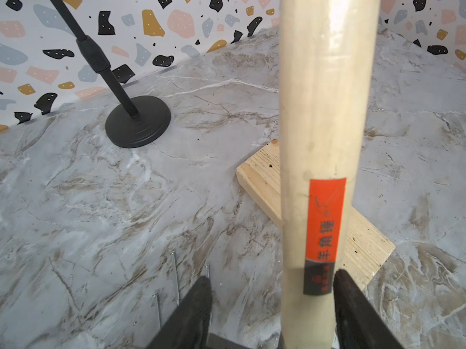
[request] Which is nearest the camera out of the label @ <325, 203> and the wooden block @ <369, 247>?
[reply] label
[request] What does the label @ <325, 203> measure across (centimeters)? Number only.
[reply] 1.4
